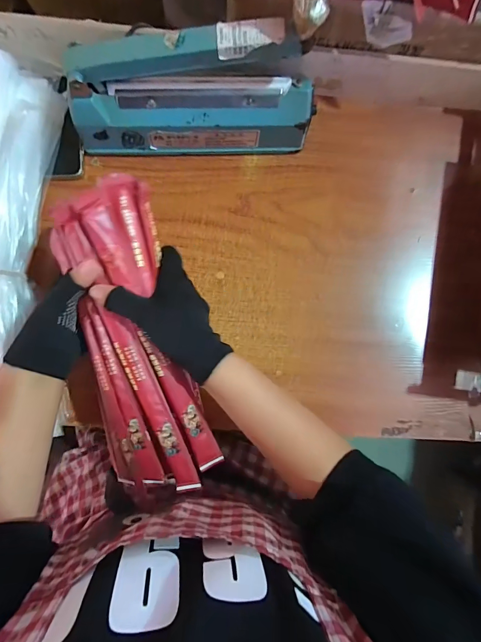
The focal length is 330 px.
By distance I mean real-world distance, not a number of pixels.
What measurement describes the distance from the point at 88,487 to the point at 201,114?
19.89 inches

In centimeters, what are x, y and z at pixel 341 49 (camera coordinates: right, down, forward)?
(13.1, -35.1, 43.0)

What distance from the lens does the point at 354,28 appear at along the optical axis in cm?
40.3

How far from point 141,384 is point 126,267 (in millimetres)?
120

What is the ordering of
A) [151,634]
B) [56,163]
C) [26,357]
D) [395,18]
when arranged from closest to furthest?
1. [151,634]
2. [26,357]
3. [395,18]
4. [56,163]

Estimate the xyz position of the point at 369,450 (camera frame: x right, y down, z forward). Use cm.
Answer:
(35.0, 35.2, 90.2)

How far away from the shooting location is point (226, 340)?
18.14 inches

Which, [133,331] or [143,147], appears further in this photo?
[143,147]

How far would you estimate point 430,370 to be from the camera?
1.581 feet

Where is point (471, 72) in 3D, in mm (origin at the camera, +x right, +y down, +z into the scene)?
(308, -331, 444)

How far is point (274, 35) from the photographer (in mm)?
342

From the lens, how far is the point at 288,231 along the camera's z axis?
0.48 meters

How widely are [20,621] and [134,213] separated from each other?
0.32m

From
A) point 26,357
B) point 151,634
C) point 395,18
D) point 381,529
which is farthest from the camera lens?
point 395,18

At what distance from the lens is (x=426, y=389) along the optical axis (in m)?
0.48

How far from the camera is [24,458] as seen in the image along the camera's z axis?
311 mm

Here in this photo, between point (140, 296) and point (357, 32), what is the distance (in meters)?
0.42

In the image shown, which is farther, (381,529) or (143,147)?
(143,147)

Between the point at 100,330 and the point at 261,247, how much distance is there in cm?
25.0

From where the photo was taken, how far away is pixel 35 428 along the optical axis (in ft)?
1.06

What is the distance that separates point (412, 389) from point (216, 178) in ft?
1.36

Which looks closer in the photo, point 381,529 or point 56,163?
point 381,529

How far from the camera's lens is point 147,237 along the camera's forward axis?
0.33 m
